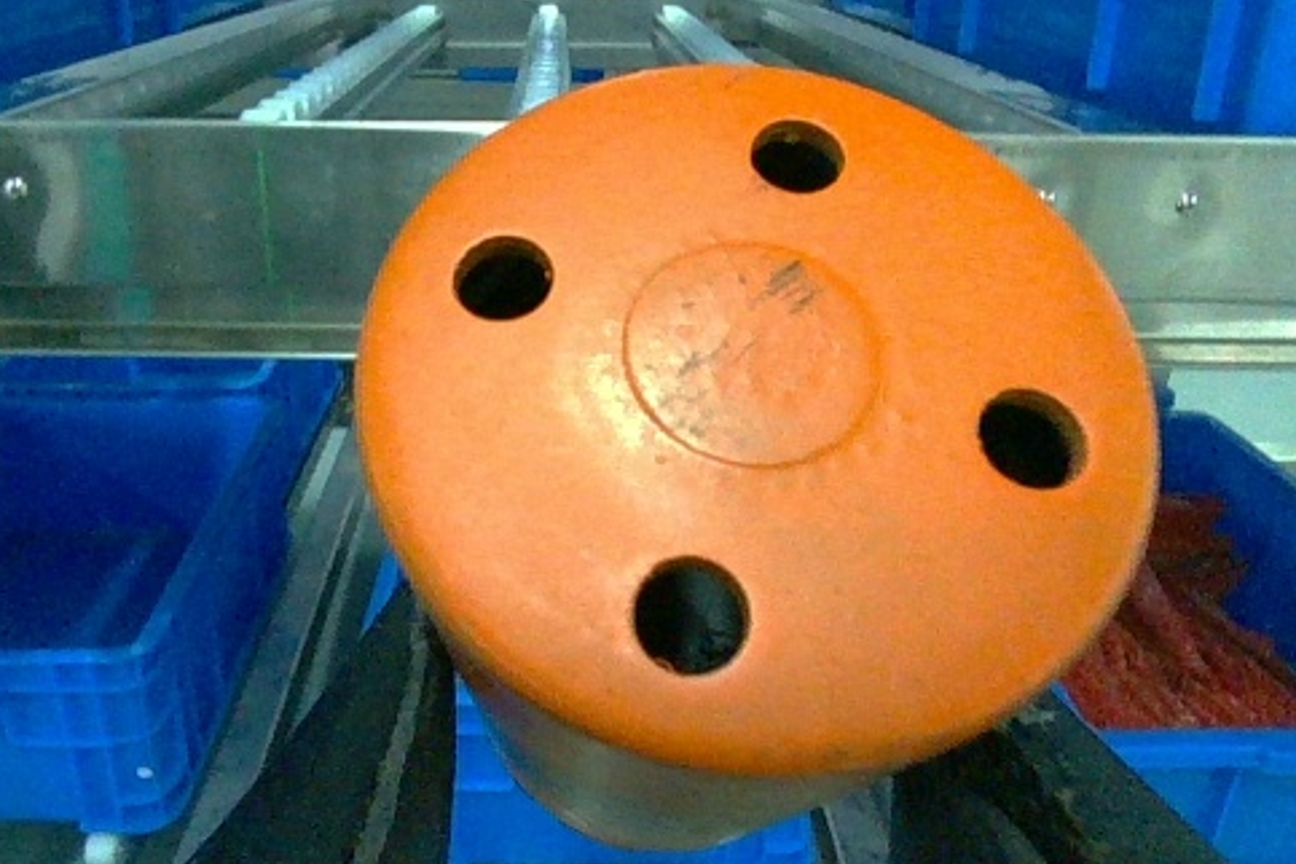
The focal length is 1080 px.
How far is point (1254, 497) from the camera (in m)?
1.011
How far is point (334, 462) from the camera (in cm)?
127.9
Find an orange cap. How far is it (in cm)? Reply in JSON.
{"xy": [760, 425], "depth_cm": 6.4}
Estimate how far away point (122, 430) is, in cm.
111.1
